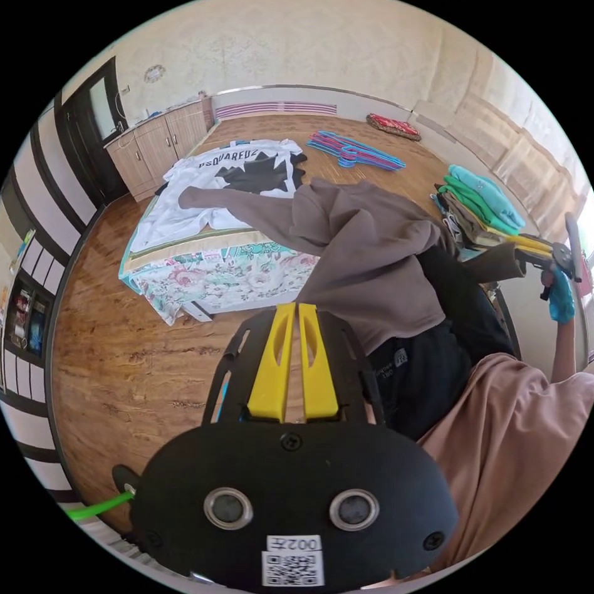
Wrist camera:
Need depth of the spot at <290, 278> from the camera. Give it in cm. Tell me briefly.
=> Close to 65.3 cm.
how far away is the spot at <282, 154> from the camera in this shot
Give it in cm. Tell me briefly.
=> Depth: 64.3 cm.
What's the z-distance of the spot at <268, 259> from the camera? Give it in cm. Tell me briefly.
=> About 52.1 cm.
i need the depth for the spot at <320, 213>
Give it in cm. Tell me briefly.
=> Looks like 45.4 cm.
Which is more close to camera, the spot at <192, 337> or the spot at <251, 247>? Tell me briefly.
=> The spot at <251, 247>, by the look of it.
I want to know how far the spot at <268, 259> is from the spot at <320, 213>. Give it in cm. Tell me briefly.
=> It comes to 19.9 cm.
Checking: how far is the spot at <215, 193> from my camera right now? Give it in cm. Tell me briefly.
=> Close to 49.1 cm.
